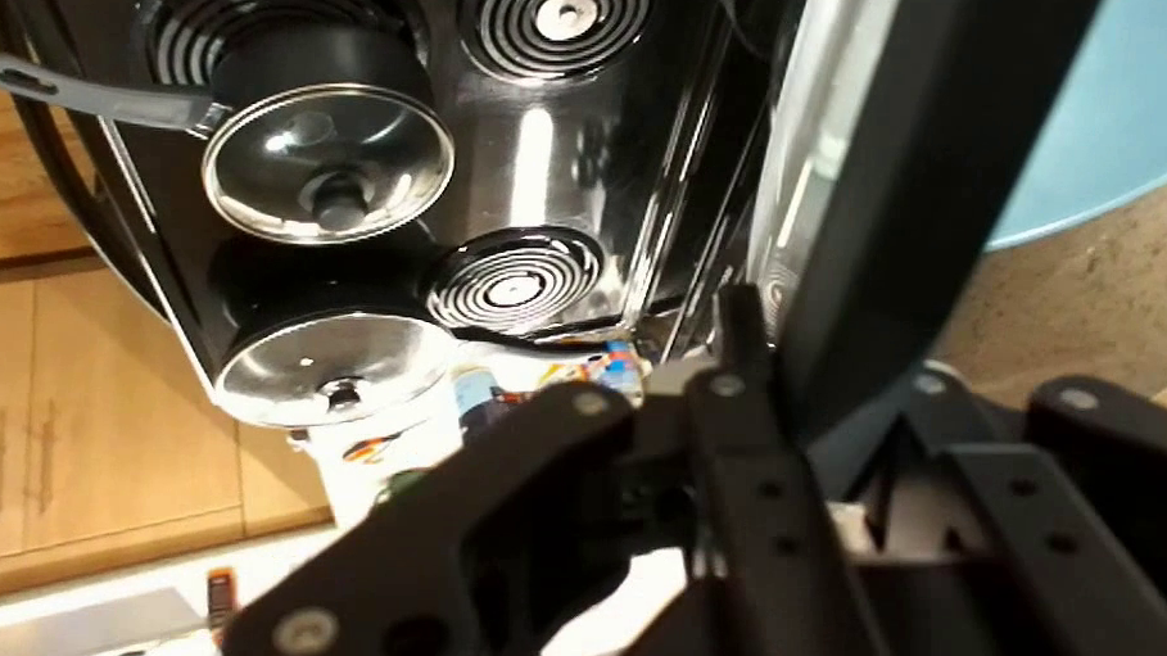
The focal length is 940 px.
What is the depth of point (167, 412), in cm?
195.7
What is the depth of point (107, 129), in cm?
75.1
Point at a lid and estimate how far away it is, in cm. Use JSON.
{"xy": [330, 158], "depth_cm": 73.3}
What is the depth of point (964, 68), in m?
0.079
